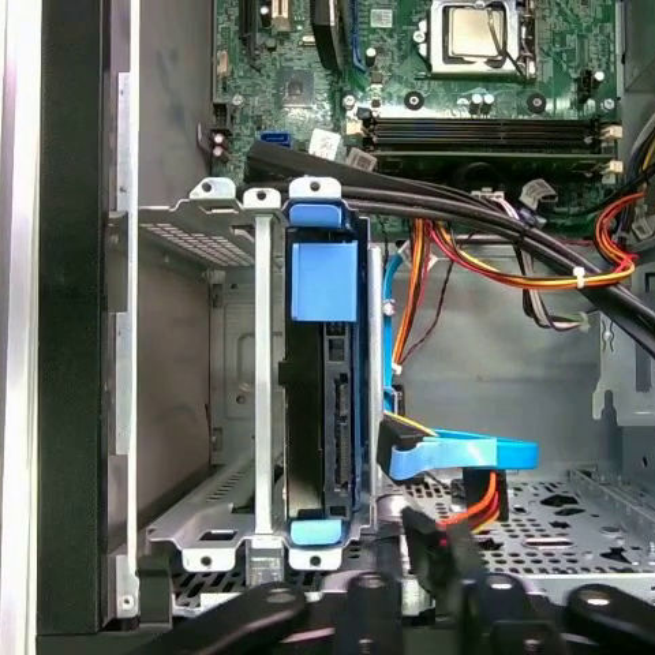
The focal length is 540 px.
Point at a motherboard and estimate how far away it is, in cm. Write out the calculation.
Location: (466, 94)
Edges: (214, 102), (616, 102)
Size in pixels = 616 - 214 = 402 px
Real size ≈ 24.3 cm
Distance = focal length · real size / size in pixels = 540 · 24.3 / 402 = 32.6 cm
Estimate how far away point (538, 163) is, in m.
0.296
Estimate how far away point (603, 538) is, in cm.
23.2
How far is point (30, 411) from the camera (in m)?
0.334
